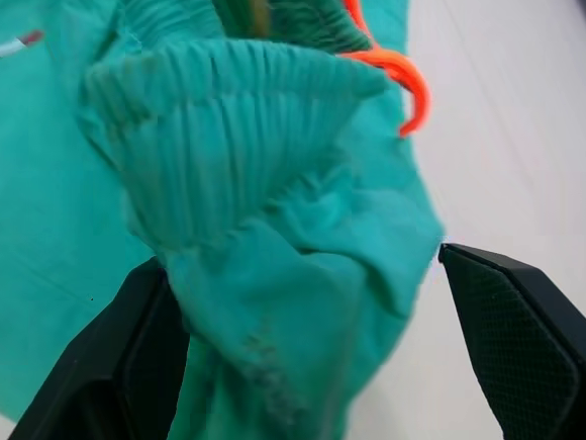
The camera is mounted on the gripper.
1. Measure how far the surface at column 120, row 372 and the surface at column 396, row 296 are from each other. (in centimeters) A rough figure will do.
It's about 6 cm.
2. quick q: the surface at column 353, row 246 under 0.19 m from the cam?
yes
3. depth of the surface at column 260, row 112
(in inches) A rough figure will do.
Estimated at 3 in.
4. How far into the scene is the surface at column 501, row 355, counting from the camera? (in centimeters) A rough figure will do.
I'd estimate 8 cm.
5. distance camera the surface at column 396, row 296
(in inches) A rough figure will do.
That's 4 in.
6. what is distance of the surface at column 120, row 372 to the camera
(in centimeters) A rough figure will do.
The depth is 6 cm.
